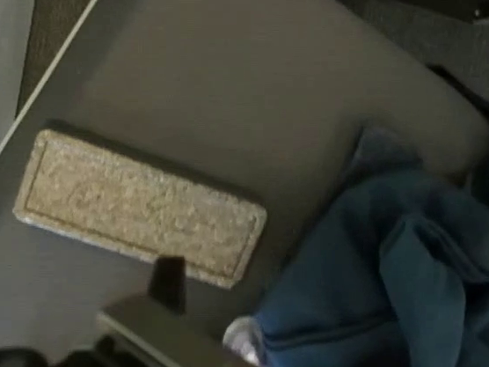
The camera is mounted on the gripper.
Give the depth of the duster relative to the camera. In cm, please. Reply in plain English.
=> Its depth is about 33.5 cm.
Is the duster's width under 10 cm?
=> yes
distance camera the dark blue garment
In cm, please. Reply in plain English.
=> That's 30.3 cm.
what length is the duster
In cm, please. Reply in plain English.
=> It comes to about 12.4 cm.
